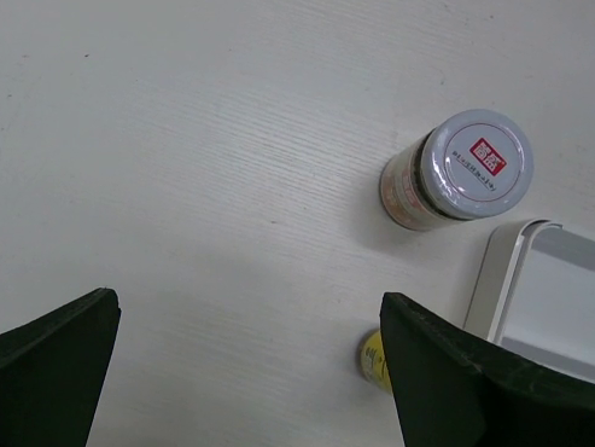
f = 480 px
Depth of pixel <7, 308> from the viewer (centimetres)? Number only.
Answer: 31.9
Depth of pixel <572, 394> from the viewer (centimetres)? Number only.
Answer: 7.1
Depth of pixel <349, 291> from the viewer (centimetres)? Number only.
Answer: 35.1
